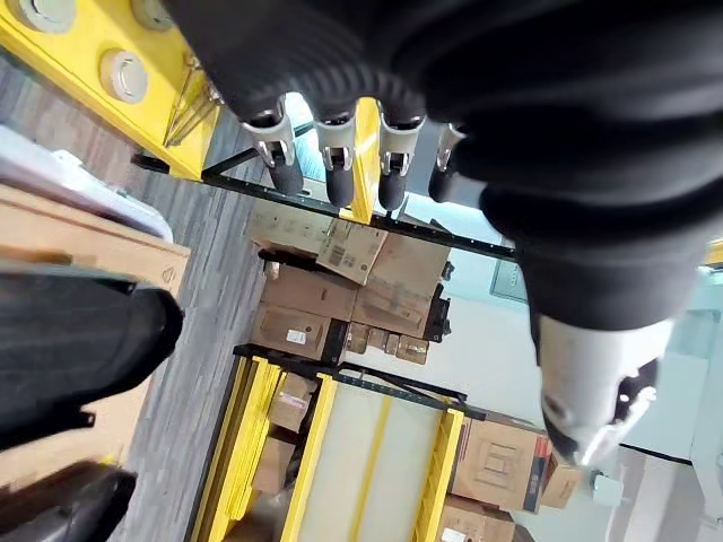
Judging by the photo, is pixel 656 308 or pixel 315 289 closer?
pixel 656 308

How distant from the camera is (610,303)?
113 millimetres

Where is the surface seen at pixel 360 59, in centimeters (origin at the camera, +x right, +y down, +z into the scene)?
(-0.2, -5.0, 7.4)

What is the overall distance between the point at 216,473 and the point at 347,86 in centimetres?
212.6

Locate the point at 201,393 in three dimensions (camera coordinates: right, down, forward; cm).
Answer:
(-75.1, 45.0, 156.0)

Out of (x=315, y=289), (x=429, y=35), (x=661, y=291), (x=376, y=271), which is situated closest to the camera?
(x=429, y=35)

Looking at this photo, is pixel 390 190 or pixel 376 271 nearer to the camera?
pixel 390 190

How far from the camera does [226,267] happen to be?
1495 mm

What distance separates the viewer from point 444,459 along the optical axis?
1.733 m

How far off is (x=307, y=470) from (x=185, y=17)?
6.465 feet

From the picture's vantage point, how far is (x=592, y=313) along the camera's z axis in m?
0.119

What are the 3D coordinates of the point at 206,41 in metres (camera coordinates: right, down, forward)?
(-0.038, -0.058, 0.080)

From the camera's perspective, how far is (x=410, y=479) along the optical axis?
2023 millimetres

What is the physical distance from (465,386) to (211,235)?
1.585m

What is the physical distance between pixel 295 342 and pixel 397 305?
610 millimetres

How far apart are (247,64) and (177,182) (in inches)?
45.84

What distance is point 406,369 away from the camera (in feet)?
6.824

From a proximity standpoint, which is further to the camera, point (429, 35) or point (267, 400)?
point (267, 400)

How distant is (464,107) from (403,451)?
219.6 cm

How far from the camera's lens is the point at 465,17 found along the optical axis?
0.076 metres

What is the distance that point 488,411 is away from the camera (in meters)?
1.981

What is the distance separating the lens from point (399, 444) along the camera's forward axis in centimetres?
205.4

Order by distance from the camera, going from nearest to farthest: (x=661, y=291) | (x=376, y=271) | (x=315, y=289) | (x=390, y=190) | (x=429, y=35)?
(x=429, y=35)
(x=661, y=291)
(x=390, y=190)
(x=376, y=271)
(x=315, y=289)
